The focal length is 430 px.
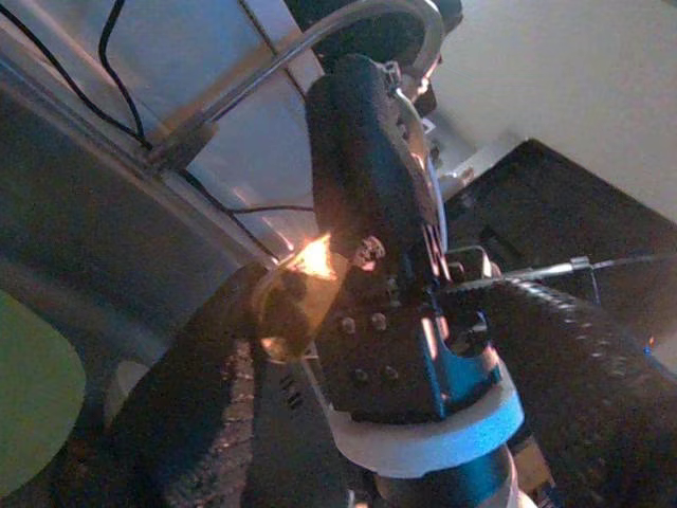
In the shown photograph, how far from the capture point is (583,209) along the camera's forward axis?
541 millimetres

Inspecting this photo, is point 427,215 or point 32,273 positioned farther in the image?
point 32,273

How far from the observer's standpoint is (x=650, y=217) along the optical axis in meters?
0.50

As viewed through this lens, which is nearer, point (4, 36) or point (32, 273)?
point (4, 36)

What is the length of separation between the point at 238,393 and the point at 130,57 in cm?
46.9

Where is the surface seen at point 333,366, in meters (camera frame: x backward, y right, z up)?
(-0.130, -0.002, -0.034)

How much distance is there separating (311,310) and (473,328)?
2.16 inches

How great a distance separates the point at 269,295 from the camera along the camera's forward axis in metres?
0.09

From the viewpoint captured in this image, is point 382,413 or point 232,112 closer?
point 382,413

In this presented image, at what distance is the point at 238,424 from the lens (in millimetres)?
73

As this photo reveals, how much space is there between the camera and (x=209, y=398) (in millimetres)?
70

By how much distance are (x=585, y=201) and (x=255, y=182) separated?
0.45m

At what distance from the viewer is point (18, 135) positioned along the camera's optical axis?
1.151ft

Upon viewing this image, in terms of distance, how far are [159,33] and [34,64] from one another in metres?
0.12

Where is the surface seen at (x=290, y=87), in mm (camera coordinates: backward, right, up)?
(-532, -62, 211)

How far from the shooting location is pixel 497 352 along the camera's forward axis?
0.10 meters

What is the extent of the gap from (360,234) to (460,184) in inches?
21.67

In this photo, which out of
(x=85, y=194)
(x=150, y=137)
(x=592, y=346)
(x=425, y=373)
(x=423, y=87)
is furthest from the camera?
(x=150, y=137)

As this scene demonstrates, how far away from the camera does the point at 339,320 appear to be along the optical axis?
0.13m

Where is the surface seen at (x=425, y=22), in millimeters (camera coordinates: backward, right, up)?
(-373, 76, 206)

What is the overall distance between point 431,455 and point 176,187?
0.47 m

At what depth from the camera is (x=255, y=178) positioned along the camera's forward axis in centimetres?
60.8

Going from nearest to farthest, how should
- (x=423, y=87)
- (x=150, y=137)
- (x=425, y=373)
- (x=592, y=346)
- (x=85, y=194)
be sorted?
(x=592, y=346), (x=425, y=373), (x=423, y=87), (x=85, y=194), (x=150, y=137)
